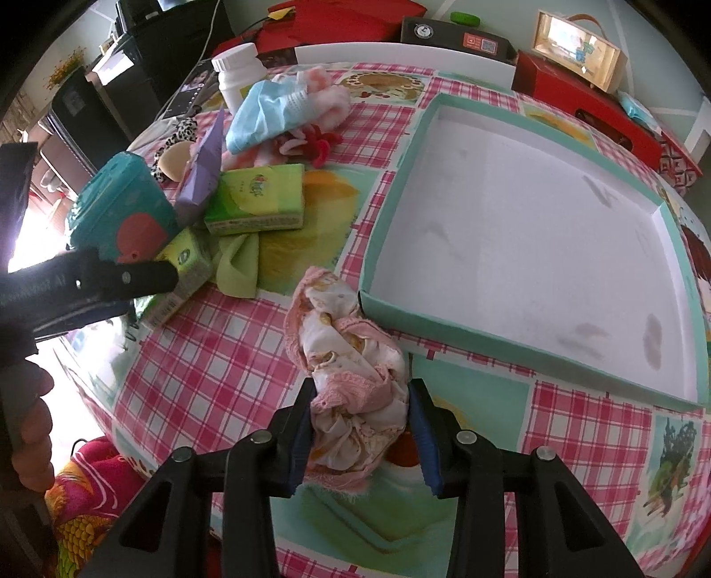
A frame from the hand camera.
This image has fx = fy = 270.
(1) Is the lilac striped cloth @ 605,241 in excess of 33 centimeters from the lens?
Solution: I can't tell, because I don't see any lilac striped cloth.
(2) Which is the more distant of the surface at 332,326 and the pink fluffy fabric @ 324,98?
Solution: That's the pink fluffy fabric @ 324,98.
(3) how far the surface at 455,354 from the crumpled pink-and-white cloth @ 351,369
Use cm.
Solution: Approximately 6.0 centimeters.
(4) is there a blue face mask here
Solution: Yes
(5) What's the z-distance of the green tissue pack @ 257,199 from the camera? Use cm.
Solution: Somewhere near 15.0 centimeters.
